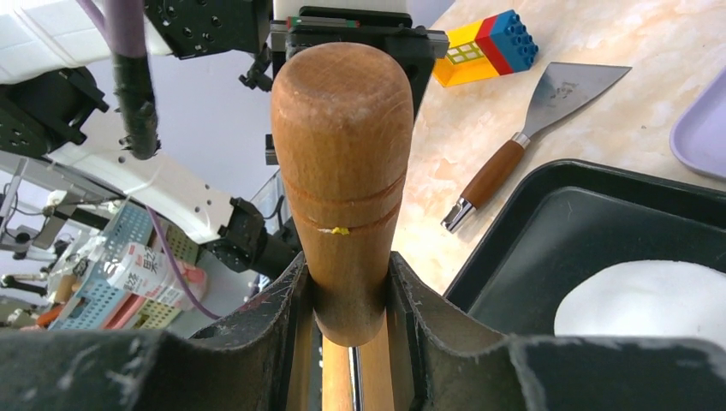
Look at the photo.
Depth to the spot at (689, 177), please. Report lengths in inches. 10.4
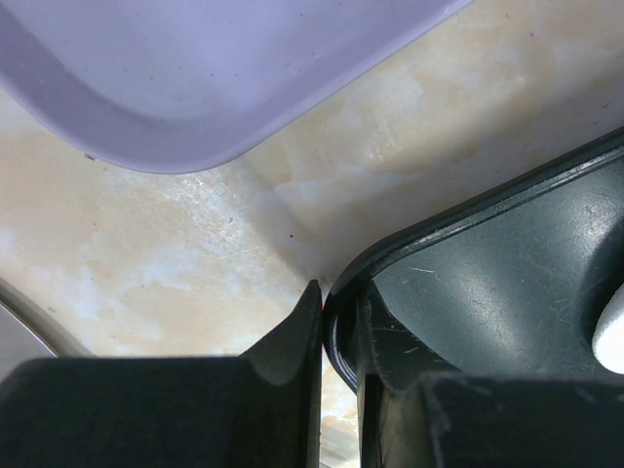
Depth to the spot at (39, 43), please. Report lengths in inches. 4.2
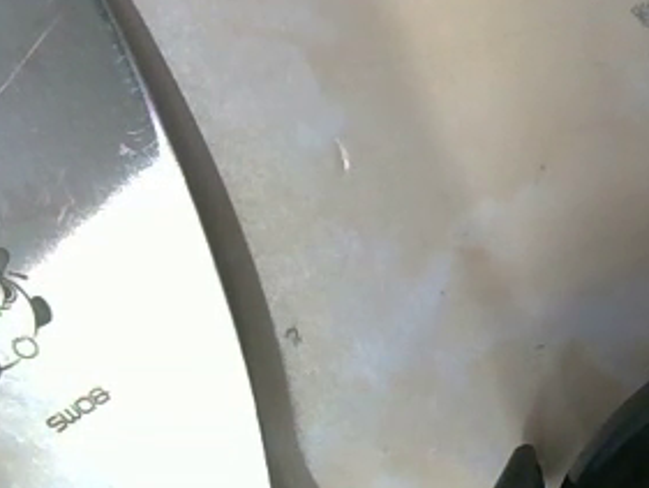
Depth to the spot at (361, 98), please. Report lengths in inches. 5.0
